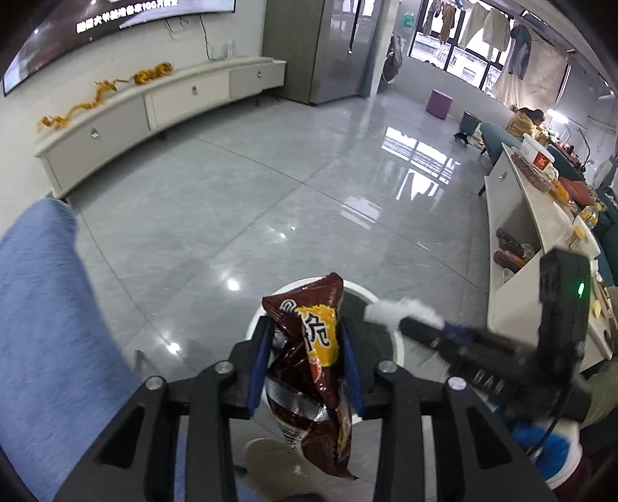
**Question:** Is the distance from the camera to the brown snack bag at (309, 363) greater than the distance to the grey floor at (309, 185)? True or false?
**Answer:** False.

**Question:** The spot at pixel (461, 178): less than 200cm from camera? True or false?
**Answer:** True.

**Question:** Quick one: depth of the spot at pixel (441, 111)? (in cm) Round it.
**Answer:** It's about 234cm away.

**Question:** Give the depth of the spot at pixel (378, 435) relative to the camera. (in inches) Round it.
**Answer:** It's about 19in away.

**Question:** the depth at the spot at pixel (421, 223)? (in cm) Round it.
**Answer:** 97cm or so.

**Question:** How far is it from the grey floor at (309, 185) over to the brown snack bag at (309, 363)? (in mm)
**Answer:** It's about 986mm.

